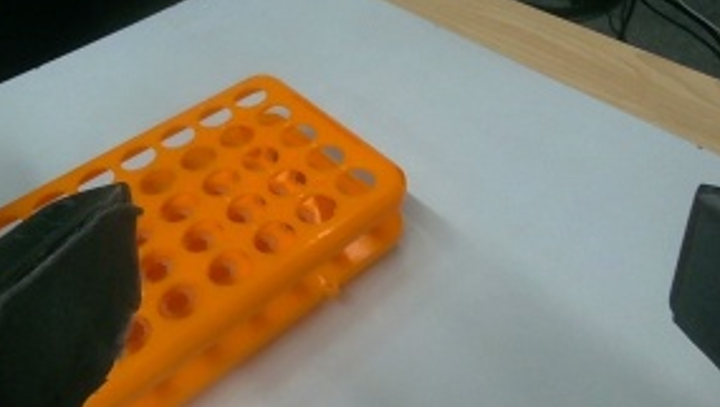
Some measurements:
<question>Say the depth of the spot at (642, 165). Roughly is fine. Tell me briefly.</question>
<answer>The camera is 30 centimeters from the spot at (642, 165).</answer>
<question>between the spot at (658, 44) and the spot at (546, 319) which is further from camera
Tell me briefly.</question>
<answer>That's the spot at (658, 44).</answer>
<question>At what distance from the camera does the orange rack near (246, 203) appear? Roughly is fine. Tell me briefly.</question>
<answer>It's 25 centimeters away.</answer>
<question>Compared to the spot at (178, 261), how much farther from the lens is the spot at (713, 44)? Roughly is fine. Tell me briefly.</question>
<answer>Depth difference is 116 centimeters.</answer>
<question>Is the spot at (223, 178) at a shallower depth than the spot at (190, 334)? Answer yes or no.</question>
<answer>no</answer>
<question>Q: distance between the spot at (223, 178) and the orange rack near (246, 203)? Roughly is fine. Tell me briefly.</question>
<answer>That's roughly 2 centimeters.</answer>
